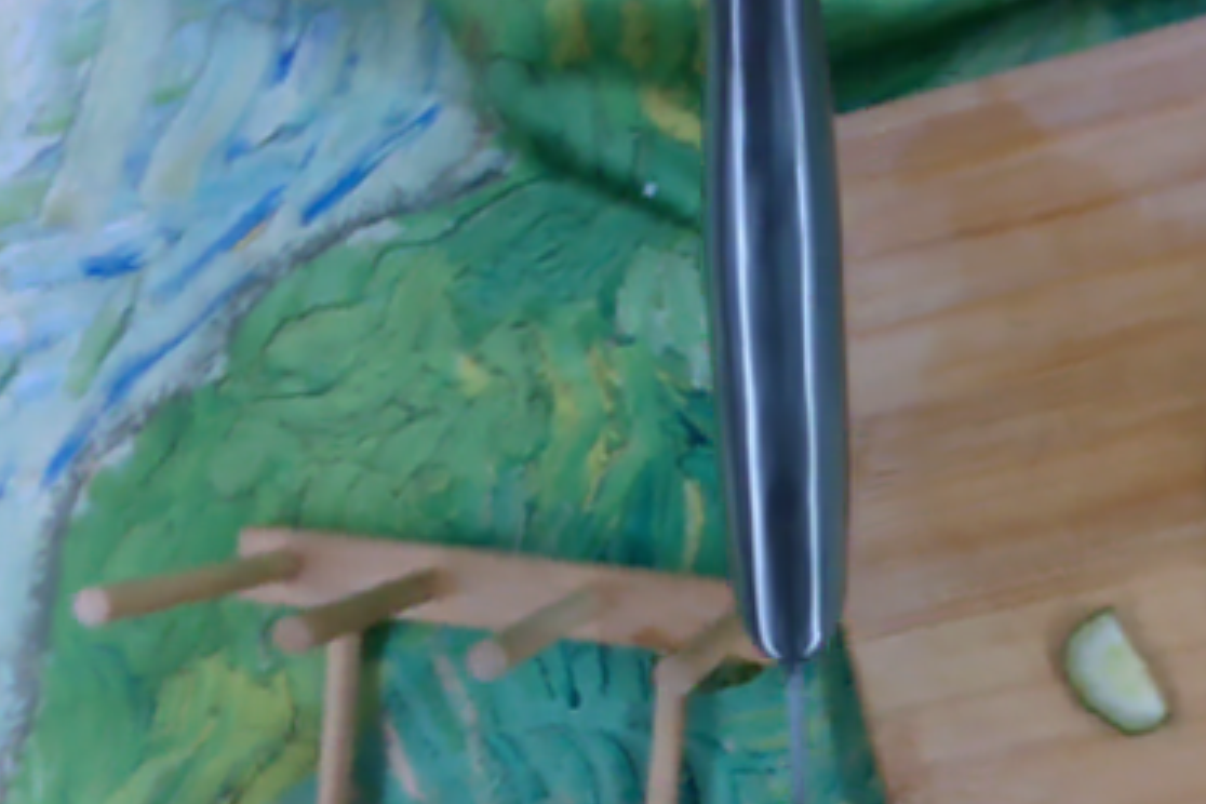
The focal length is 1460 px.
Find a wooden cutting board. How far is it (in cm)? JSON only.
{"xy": [1110, 202], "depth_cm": 38.9}
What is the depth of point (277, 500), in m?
0.446
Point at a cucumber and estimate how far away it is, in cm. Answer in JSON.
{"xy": [1110, 675], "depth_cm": 39.4}
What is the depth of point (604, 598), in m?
0.420
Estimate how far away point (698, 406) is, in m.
0.424
